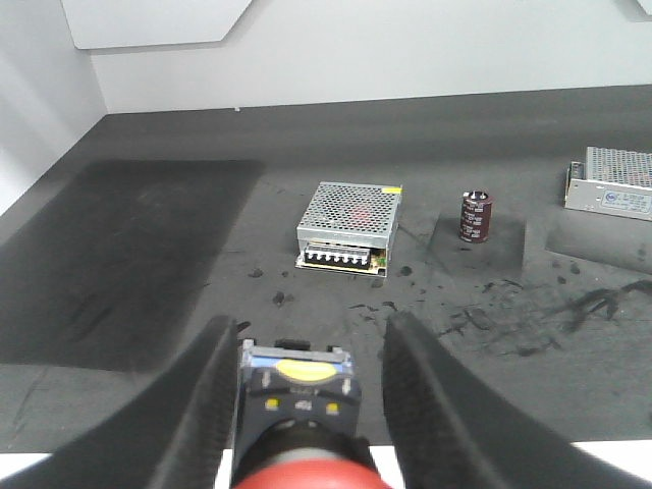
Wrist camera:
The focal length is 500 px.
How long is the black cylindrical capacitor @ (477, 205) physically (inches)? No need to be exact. 2
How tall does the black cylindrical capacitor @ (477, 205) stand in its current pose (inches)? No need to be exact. 2
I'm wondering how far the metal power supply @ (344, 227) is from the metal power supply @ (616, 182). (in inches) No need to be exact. 12
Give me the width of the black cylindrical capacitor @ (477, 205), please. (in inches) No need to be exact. 1
